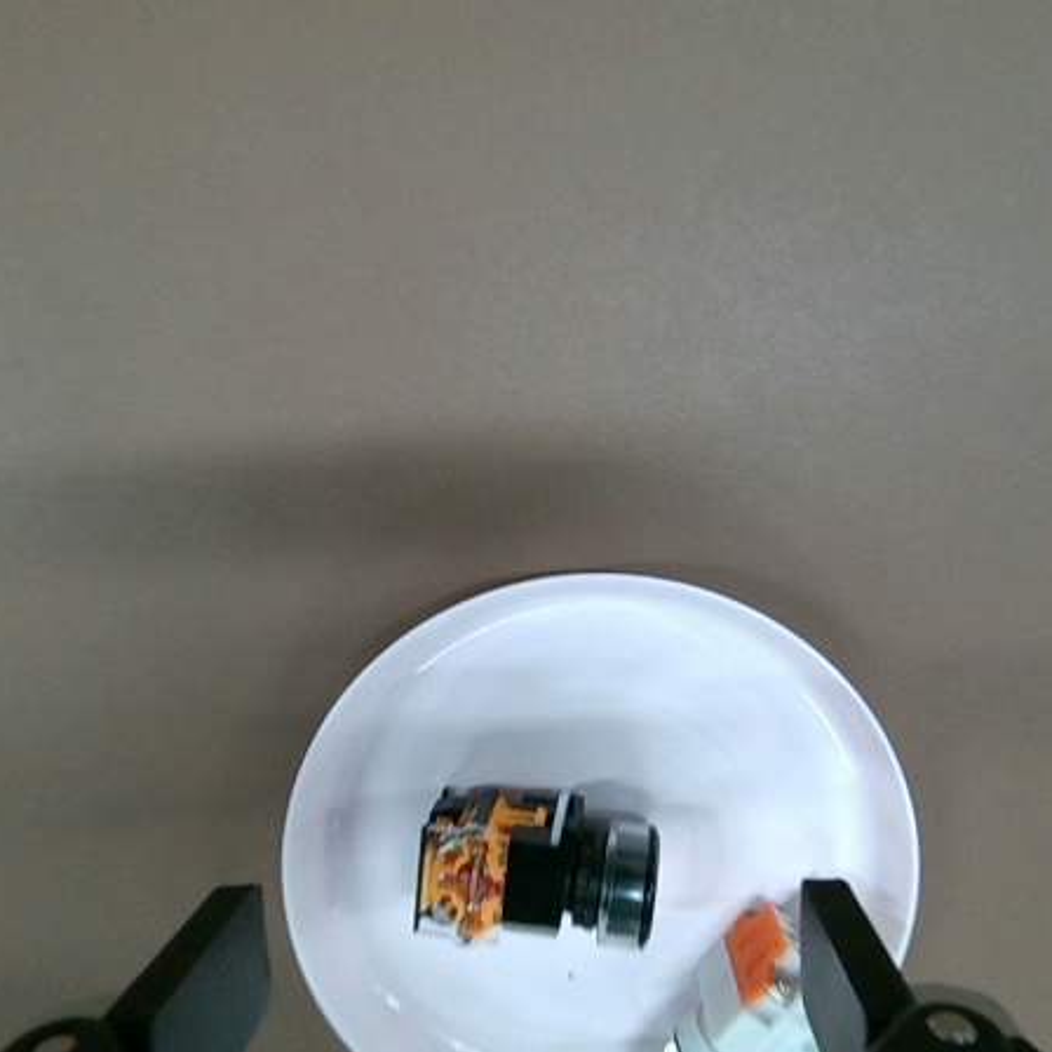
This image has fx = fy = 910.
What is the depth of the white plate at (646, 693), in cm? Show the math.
True span ~ 18.3 cm
Edges: (325, 1013), (836, 674)
Span in the image = sqrt((836 - 325)**2 + (1013 - 674)**2) = 613 px
Depth = focal length * true span / span in the image = 910 * 18.3 / 613 = 27.2 cm
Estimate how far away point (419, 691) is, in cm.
26.8
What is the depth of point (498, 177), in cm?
24.7
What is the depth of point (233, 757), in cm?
27.7
